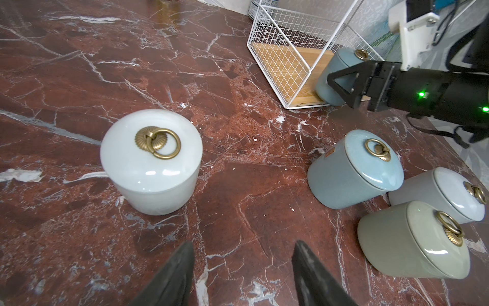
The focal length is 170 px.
Q: lateral offset of the lone off-white canister from the gripper fingers in cm?
A: 6.6 left
Q: how far forward along the approach axis is the lone off-white canister relative to the finger tips
Measure in cm. Digits only.
A: 4.5
Q: Robot, how far up or down in your own frame do you need to shift to line up with the lone off-white canister in cm?
A: 2.6 up
